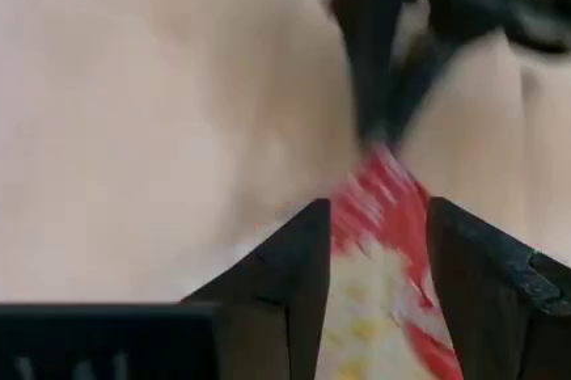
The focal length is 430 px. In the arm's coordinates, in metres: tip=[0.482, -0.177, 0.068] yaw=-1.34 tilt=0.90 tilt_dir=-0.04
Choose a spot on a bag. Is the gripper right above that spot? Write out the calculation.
Bag: at (376, 241)
Spot straight below the gripper: (312, 277)
Error right in the image ≈ 0.023 m
Error up in the image ≈ 0.013 m
Image right, in the arm's axes = (cos(yaw), sin(yaw)) = (cos(-1.34), sin(-1.34)) = (0.229, -0.973)
Image up, in the arm's axes = (-sin(yaw), cos(yaw)) = (0.973, 0.229)
Move = error right · image right + error up · image up = 0.023 · (0.229, -0.973) + 0.013 · (0.973, 0.229) = (0.018, -0.019) m
Target = tip + move = (0.482, -0.177) + (0.018, -0.019) = (0.500, -0.196) m
Length of the move = √(0.018² + (-0.019)²) = 0.026 m
Lined up (within 0.02 m)? 0.026 ≥ 0.02, so no
